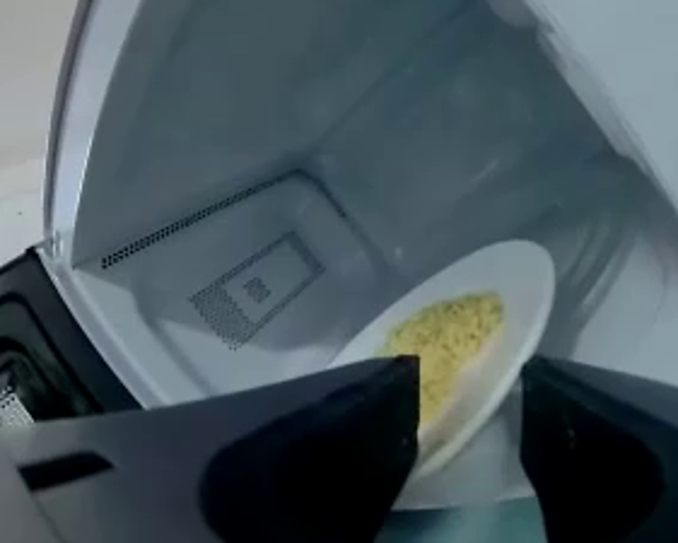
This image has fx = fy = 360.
From where this photo was taken, how far away is point 179,389, in cm? Answer in JSON.
=> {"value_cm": 25.5}
Need to know if point 199,25 is further from the camera than point 671,170. Answer in JSON.
=> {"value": true}
From this vantage point, how far off is point 145,42, in cm? Answer in JSON.
=> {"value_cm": 11.1}
How far does the camera sit from point 252,208, in cm? Answer in JSON.
=> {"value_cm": 36.3}
Find the depth of point 392,150. Measure in cm. Answer in JSON.
=> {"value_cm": 36.6}
How far away from the viewer does point 225,172 sit, in cm? Answer in JSON.
=> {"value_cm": 30.6}
